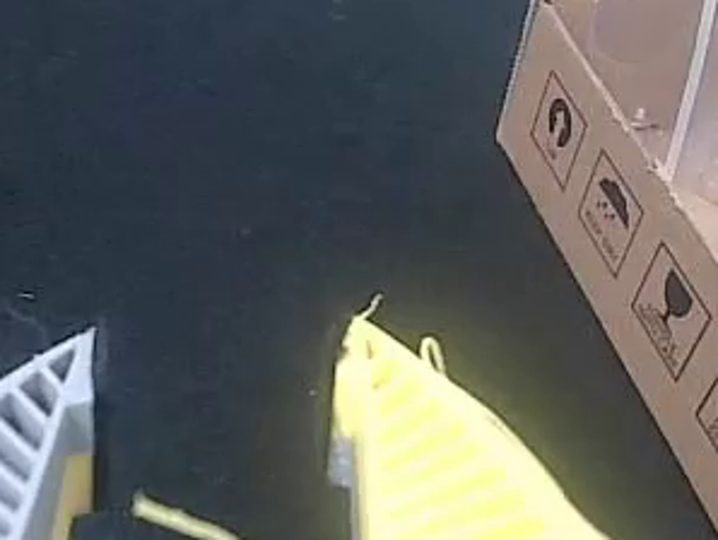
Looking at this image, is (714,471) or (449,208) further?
(449,208)

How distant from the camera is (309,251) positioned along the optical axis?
0.304m

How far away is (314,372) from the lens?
269mm

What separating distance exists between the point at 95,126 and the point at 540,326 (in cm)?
14.4

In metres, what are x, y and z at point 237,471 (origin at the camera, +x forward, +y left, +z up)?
(0.253, 0.028, -0.046)

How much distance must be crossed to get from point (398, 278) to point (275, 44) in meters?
0.111

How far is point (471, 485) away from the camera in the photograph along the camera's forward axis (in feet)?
0.339

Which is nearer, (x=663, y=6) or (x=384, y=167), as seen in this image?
(x=663, y=6)

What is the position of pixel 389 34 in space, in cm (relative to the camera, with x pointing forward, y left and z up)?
(38.1, -1.1, 8.2)

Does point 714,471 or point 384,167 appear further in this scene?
point 384,167

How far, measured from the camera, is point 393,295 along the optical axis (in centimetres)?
29.6

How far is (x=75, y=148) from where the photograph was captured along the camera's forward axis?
32.0 centimetres

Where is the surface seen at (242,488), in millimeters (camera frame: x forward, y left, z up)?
(250, 27, -49)

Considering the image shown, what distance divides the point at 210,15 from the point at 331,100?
59 millimetres

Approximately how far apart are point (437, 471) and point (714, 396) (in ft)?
0.435

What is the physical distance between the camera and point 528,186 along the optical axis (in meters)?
0.310

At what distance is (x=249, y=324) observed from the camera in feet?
0.928

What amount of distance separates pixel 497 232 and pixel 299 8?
122mm

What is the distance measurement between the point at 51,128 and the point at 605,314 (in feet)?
0.553

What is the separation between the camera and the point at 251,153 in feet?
1.080

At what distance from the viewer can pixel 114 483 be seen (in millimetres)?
241
